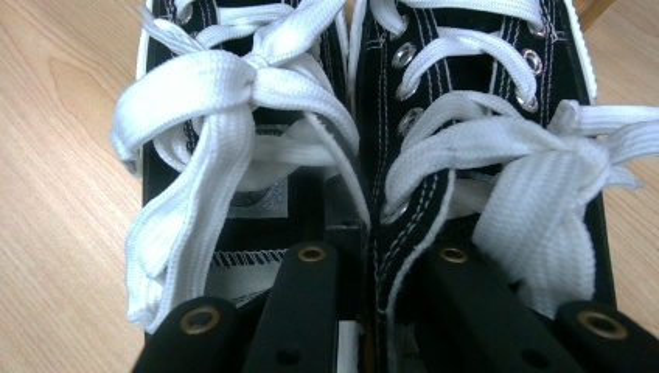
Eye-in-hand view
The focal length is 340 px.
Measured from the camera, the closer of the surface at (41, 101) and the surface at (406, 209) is the surface at (406, 209).
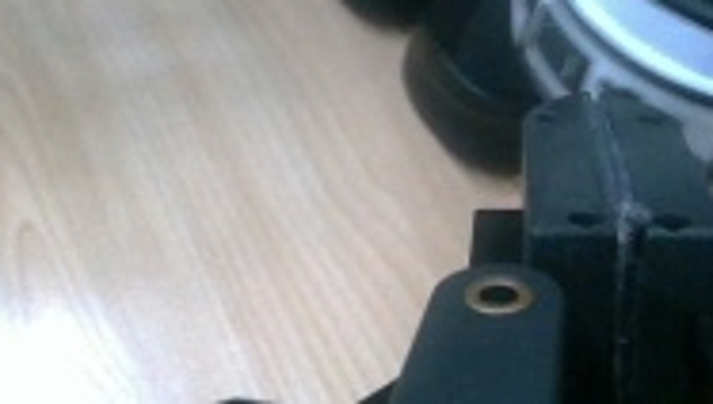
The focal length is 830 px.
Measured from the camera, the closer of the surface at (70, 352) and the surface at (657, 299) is the surface at (657, 299).
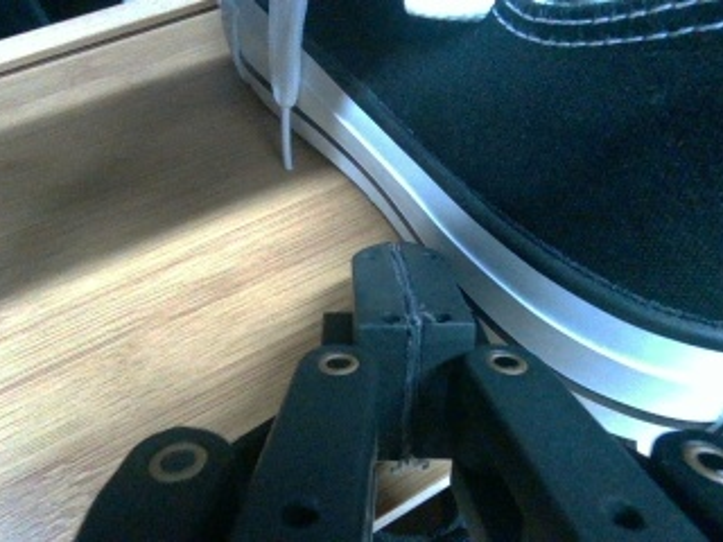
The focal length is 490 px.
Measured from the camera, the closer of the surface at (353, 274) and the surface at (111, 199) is the surface at (353, 274).
